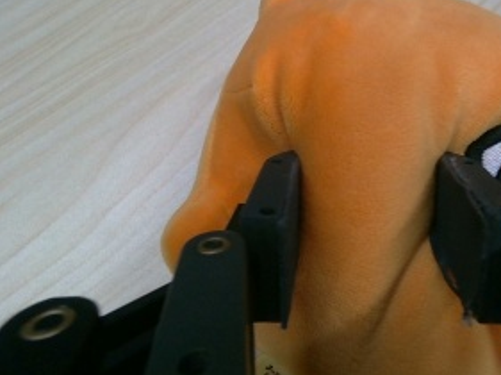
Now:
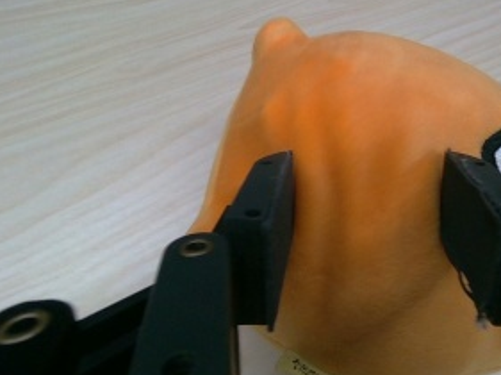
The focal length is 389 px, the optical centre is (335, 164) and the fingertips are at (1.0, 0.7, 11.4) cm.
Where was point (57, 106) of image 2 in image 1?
[65, 84]
